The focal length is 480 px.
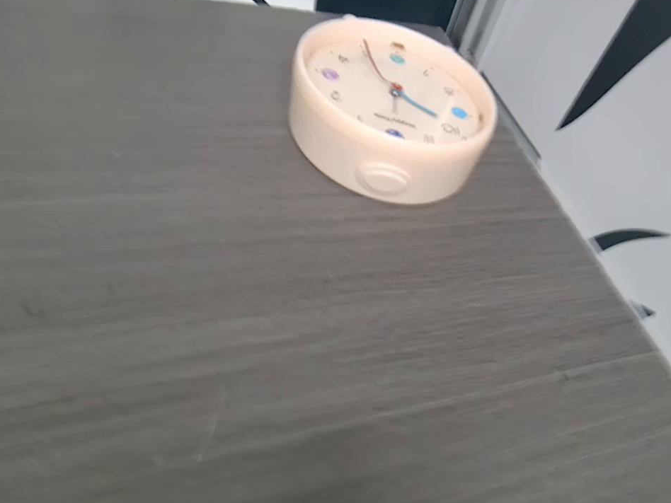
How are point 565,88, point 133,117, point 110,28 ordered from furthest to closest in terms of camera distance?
point 565,88 → point 110,28 → point 133,117

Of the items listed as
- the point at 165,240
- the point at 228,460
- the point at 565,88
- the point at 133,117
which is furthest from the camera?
the point at 565,88

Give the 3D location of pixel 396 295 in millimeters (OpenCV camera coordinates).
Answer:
(32, 22, 239)

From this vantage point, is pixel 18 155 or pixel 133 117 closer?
pixel 18 155

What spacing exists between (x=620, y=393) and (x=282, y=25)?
0.35 metres

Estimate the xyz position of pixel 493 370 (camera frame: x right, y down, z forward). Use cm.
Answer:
(7.7, 5.4, 22.1)

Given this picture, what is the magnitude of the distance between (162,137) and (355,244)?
0.404ft

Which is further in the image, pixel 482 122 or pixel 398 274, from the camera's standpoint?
pixel 482 122

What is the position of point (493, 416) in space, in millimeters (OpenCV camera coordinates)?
(72, 70, 204)

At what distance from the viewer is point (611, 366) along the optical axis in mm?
236

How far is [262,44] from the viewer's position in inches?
15.06

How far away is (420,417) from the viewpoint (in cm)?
19.6

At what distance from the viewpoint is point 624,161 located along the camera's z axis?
339 mm

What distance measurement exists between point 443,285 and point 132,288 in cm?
15.0

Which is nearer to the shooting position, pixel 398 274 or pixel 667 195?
pixel 398 274

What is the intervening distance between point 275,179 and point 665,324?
0.28 metres

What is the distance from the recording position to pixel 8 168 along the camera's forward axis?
0.25 metres

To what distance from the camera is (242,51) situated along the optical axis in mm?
370

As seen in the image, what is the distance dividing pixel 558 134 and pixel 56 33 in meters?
0.37

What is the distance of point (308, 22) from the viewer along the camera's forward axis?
422 mm

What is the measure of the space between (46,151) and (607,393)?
0.30 m

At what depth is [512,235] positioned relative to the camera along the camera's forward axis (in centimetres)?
29.1

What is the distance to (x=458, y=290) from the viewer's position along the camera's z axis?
0.25m
